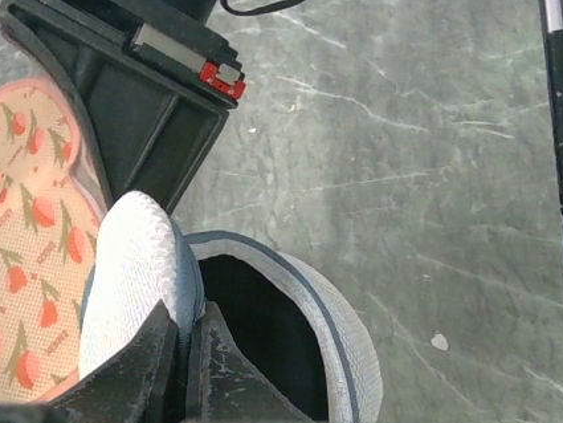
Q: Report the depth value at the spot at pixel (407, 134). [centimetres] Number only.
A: 42.7
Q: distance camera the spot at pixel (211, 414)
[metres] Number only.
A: 0.074
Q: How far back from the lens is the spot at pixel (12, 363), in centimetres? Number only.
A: 41.9
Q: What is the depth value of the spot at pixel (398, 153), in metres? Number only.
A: 0.423
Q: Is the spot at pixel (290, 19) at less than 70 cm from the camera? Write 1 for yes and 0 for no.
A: 1
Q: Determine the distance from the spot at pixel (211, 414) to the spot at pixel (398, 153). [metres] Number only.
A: 0.366
